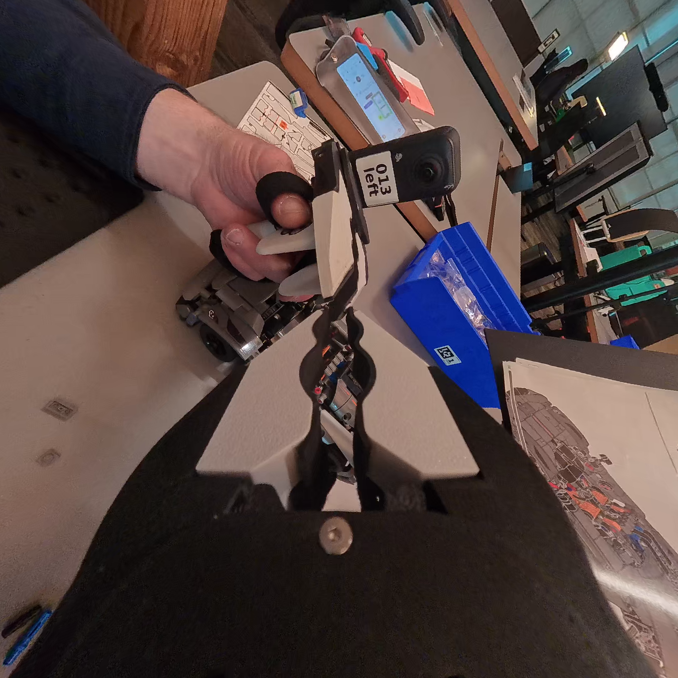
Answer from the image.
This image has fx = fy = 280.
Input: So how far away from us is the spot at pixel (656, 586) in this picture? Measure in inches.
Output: 6.2 in
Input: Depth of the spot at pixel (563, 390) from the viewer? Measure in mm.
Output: 271 mm
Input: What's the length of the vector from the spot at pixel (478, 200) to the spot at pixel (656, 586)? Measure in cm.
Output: 87.6 cm
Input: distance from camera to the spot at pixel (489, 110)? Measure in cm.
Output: 126.3 cm
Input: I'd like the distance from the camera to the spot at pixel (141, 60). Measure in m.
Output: 0.457 m
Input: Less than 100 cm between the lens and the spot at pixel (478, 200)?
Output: yep
